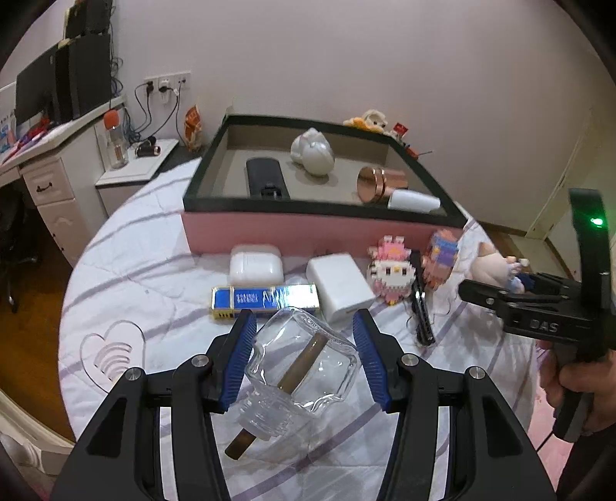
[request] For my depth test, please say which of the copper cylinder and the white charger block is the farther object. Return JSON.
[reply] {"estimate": "copper cylinder"}
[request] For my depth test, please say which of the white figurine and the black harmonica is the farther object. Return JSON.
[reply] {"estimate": "white figurine"}
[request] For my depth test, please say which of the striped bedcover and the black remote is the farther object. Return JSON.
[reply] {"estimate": "black remote"}
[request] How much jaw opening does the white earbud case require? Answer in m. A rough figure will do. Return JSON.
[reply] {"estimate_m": 0.04}
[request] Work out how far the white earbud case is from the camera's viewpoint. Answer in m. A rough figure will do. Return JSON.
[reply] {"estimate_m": 0.18}
